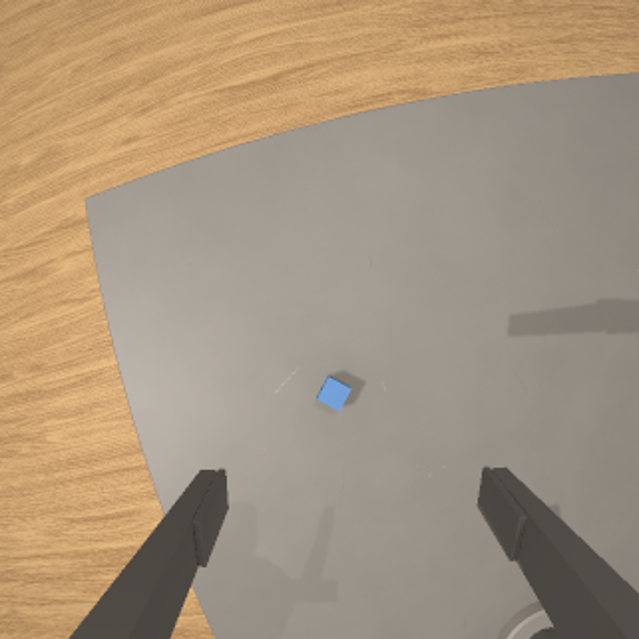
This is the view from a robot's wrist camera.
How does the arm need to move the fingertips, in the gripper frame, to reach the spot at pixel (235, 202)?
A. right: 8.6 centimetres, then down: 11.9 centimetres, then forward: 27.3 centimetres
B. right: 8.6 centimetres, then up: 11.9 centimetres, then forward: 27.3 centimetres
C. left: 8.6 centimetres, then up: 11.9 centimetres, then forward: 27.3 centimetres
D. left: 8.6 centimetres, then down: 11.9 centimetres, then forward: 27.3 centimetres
C
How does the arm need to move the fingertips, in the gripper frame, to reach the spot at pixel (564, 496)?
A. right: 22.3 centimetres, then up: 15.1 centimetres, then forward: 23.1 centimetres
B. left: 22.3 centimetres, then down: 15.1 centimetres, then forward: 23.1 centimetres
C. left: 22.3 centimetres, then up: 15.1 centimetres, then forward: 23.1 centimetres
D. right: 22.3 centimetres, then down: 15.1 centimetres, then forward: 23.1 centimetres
D
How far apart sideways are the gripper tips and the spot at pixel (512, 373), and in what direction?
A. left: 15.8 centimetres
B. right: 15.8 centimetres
B
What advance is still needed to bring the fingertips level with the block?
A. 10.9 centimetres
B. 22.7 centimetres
B
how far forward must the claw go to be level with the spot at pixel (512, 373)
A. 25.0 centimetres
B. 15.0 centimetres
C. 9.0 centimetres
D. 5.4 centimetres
A
